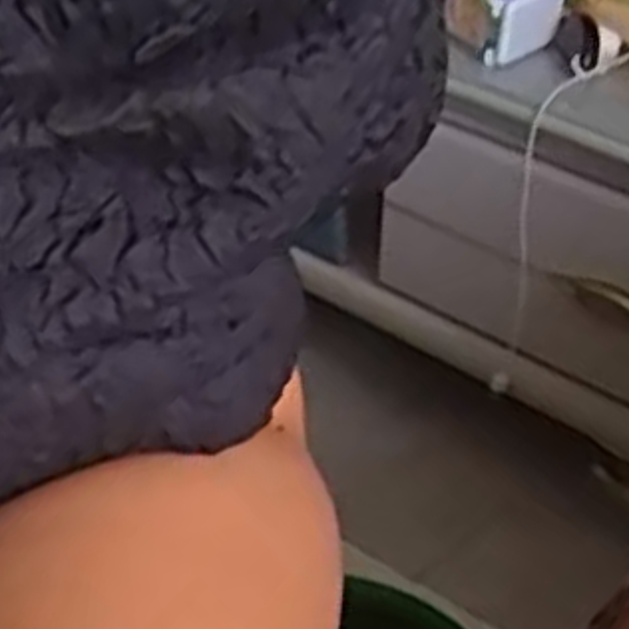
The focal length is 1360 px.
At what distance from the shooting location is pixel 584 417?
1.422 m

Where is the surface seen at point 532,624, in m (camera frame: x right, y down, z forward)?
(0.240, 0.339, 1.513)

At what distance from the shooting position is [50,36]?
199 millimetres

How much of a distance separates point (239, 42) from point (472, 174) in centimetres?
120.7

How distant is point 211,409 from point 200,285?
49 millimetres

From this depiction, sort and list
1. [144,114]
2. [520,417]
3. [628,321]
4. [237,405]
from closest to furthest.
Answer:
1. [144,114]
2. [237,405]
3. [628,321]
4. [520,417]

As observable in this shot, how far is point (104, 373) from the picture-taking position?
9.26 inches

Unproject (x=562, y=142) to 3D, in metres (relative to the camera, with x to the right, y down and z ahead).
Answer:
(0.237, -0.164, 1.283)

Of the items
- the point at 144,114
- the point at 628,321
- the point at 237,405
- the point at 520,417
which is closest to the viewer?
the point at 144,114

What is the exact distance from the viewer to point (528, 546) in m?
1.505

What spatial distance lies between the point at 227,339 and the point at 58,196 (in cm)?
5.5

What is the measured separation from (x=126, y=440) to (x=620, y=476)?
123.8 cm

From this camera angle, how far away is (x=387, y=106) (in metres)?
0.217

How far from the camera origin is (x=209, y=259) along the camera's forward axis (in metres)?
0.205

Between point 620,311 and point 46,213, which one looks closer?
point 46,213

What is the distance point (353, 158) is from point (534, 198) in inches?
45.08

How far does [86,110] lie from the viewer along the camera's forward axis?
18.8 cm

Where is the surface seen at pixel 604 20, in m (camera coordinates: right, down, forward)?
(0.297, -0.301, 1.365)

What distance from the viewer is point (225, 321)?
253 mm

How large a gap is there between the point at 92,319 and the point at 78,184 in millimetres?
21

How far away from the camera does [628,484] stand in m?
1.417

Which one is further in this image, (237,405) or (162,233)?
(237,405)
